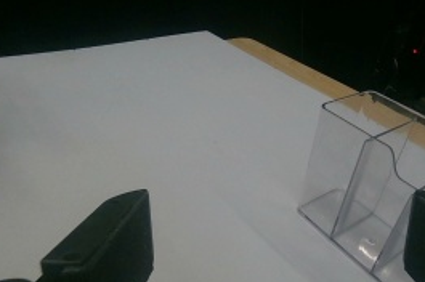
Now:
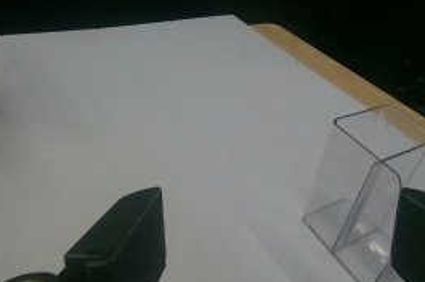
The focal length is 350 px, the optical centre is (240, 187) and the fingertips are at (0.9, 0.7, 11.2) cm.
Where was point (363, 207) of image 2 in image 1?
[356, 194]
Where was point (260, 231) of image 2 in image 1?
[257, 225]
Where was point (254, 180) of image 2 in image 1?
[245, 178]
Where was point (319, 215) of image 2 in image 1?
[315, 205]
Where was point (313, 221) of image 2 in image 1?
[309, 212]
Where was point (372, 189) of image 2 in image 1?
[363, 174]
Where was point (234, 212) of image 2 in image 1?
[229, 209]
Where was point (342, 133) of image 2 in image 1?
[331, 116]
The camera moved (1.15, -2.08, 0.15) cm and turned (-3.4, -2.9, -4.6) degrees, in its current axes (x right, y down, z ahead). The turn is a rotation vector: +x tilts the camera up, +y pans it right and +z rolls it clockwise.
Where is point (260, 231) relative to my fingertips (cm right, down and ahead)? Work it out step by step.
Match in image 1: (257, 225)
Lens distortion: small
Corrected for the turn = (257, 225) rotated by (3.4, 2.9, 4.6) degrees = (272, 206)
Shift in y = 206 - 231 = -25 px
Pixels from centre = 206 - 187 = 19 px
Depth = (focal length * move down - pixels from centre * move ahead) / shift = (350 * (-2.08) - 19 * 0.15) / (-25) = (-728 - 2.85) / (-25) = -730.85 / (-25) = 29.2 cm
Right of the camera = (x - centre x) * depth / focal length = (260 - 240) * 29.2 / 350 = 1.7 cm
Down from the camera = (y - centre y) * depth / focal length = (231 - 187) * 29.2 / 350 = 3.7 cm
From the fingertips = (right, down, depth) - fingertips = (1.7, 3.7, 29.2) - (0.9, 0.7, 11.2) = (0.8, 3.0, 18.0) cm
Is that point where the fingertips would close? no
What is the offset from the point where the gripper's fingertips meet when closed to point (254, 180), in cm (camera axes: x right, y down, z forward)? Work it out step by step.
Match in image 1: (245, 178)
Lens distortion: small
Corrected for the turn = (245, 178) rotated by (3.4, 2.9, 4.6) degrees = (264, 158)
Shift in y = 158 - 180 = -22 px
Pixels from centre = 158 - 187 = -29 px
Depth = (focal length * move down - pixels from centre * move ahead) / shift = (350 * (-2.08) - (-29) * 0.15) / (-22) = (-728 - (-4.35)) / (-22) = -723.65 / (-22) = 32.9 cm
Right of the camera = (x - centre x) * depth / focal length = (254 - 240) * 32.9 / 350 = 1.3 cm
Down from the camera = (y - centre y) * depth / focal length = (180 - 187) * 32.9 / 350 = -0.7 cm
From the fingertips = (right, down, depth) - fingertips = (1.3, -0.7, 32.9) - (0.9, 0.7, 11.2) = (0.4, -1.4, 21.7) cm
Is that point where the fingertips would close? no
